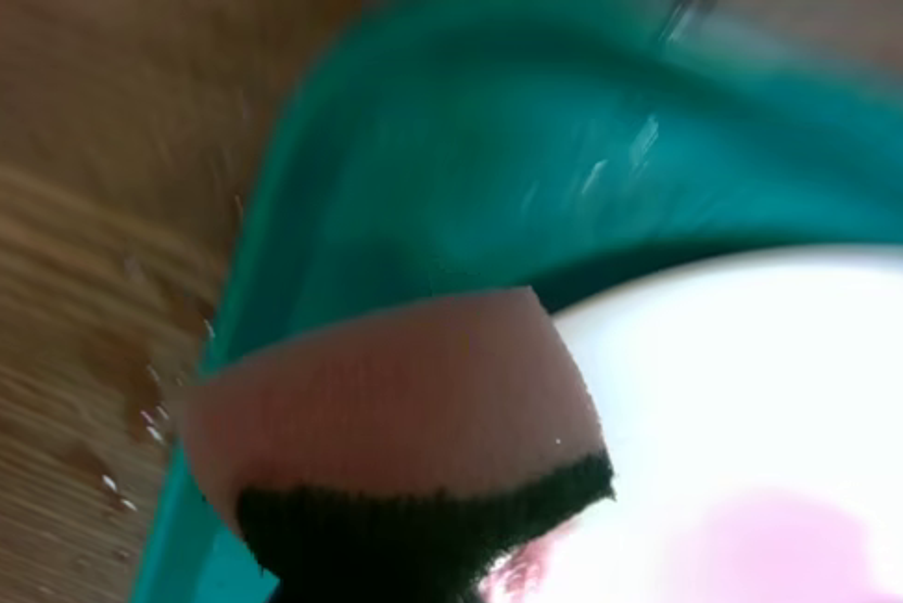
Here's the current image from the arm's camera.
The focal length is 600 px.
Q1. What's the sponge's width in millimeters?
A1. 46 mm

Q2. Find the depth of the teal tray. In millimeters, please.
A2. 122 mm

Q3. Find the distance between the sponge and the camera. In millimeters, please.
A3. 66 mm

